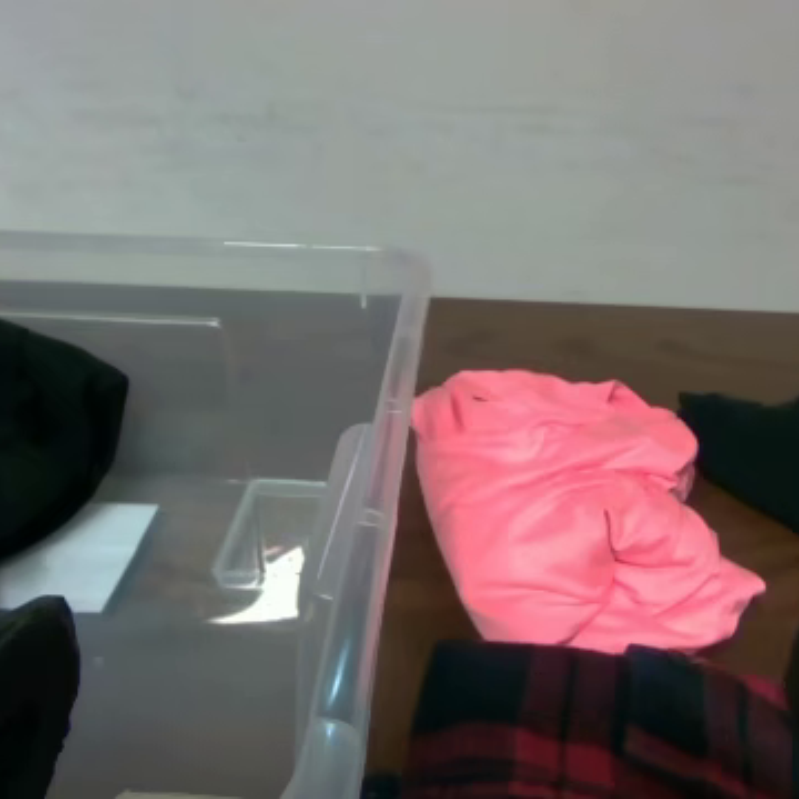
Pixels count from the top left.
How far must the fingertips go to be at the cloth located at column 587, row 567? Estimated at 20.8 centimeters.
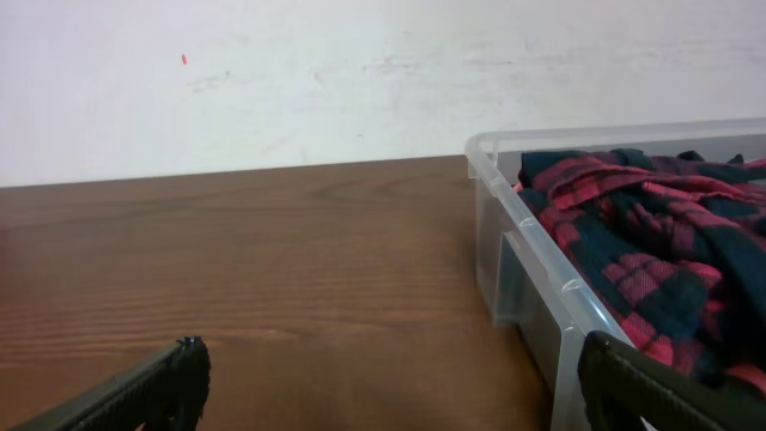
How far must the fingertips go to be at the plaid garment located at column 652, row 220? Estimated at 17.7 centimeters.
